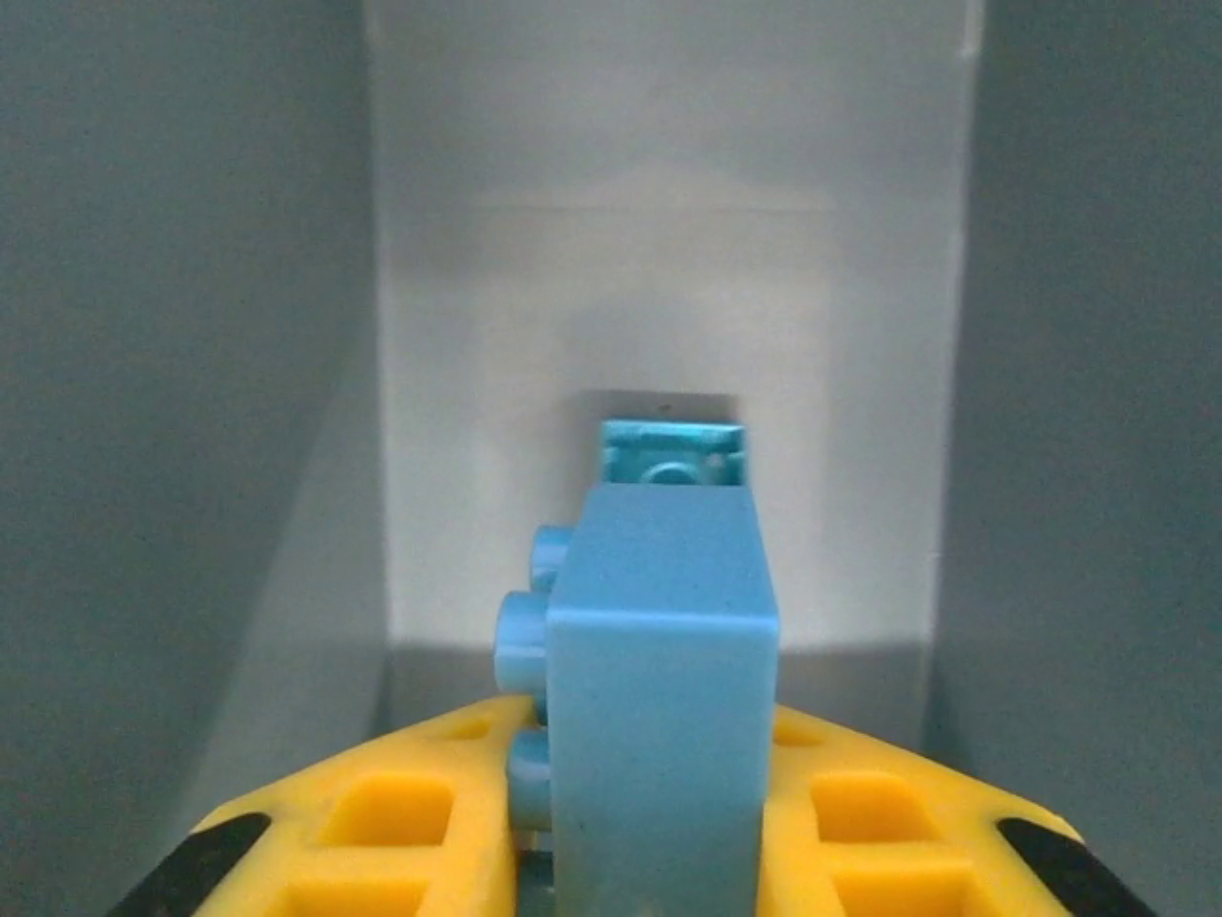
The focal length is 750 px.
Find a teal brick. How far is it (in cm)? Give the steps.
Pixel: (669, 455)
Endpoints: (599, 450), (746, 454)
Size in pixels = √((746 - 599)² + (454 - 450)²) = 147 px
True size ≈ 3.2 cm
Depth = focal length × true size / size in pixels = 750 × 3.2 / 147 = 16.3 cm
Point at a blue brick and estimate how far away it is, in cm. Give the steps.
Pixel: (659, 669)
Endpoints: (547, 699), (774, 699)
Size in pixels = 774 - 547 = 227 px
True size ≈ 1.9 cm
Depth = focal length × true size / size in pixels = 750 × 1.9 / 227 = 6.3 cm
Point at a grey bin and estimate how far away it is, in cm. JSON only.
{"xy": [191, 383], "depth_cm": 9.6}
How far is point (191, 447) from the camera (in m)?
0.096
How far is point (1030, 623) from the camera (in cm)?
13.4
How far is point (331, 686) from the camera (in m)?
0.142
